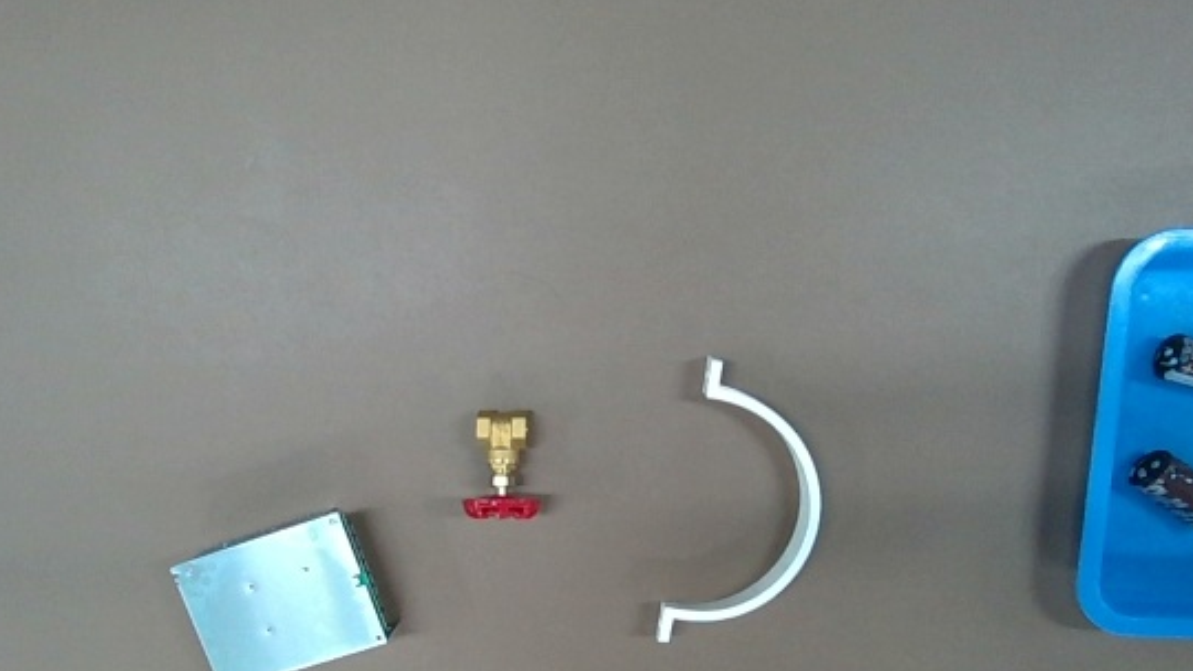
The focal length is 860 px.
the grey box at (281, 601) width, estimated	13.3 centimetres
